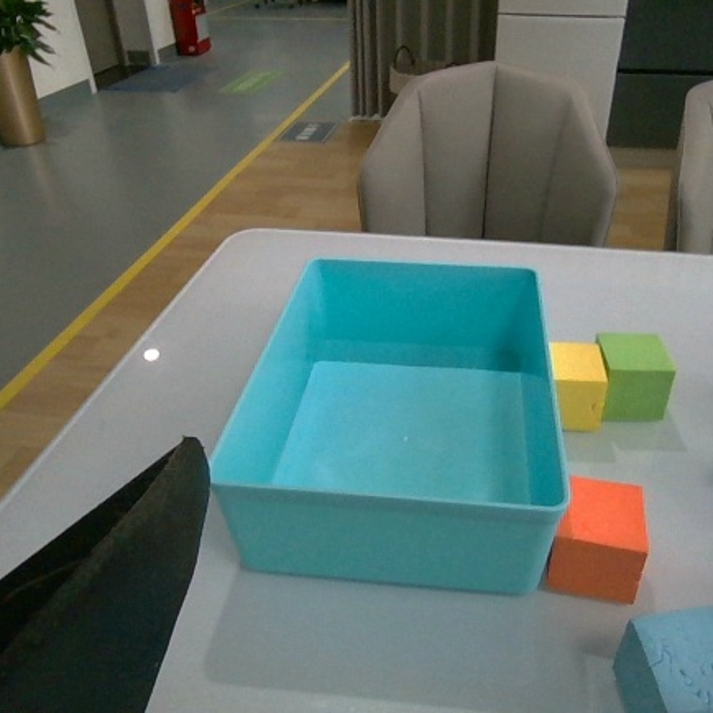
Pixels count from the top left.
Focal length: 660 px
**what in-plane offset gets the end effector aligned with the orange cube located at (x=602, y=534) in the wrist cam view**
12.3 cm right, 26.8 cm down

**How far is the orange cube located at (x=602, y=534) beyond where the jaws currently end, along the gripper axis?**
roughly 23.1 cm

